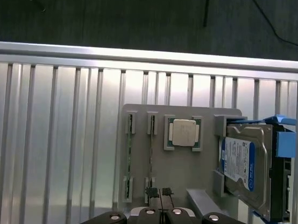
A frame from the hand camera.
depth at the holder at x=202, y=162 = 14.3 in
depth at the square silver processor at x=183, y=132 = 13.8 in
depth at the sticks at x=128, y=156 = 13.9 in
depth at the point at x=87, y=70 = 14.7 in
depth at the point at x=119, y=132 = 14.5 in
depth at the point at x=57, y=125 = 14.4 in
